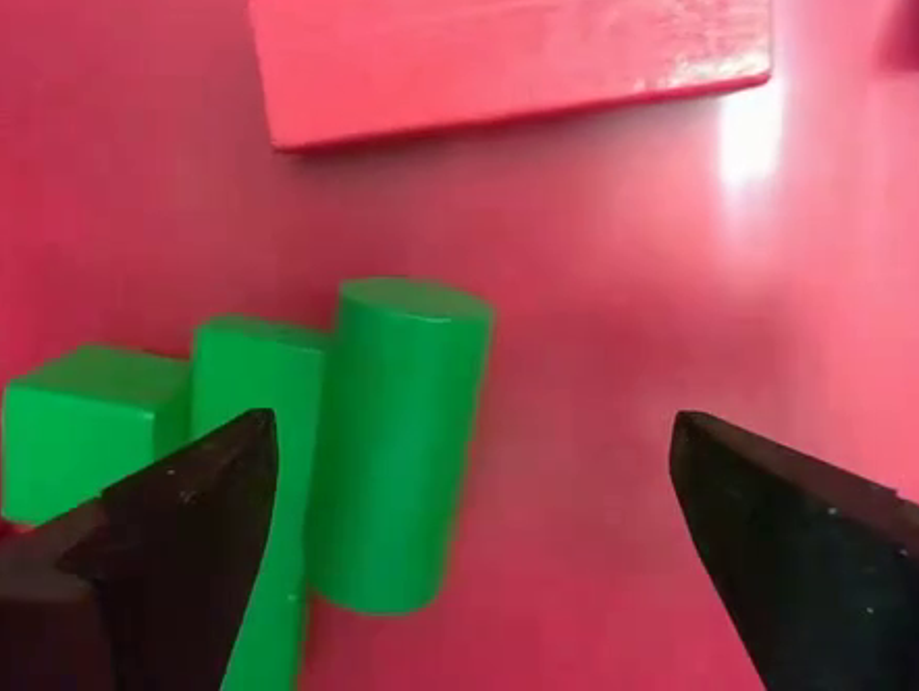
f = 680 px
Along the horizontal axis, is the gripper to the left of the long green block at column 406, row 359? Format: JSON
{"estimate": false}
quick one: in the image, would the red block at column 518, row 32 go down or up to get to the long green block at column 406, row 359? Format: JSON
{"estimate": "down"}
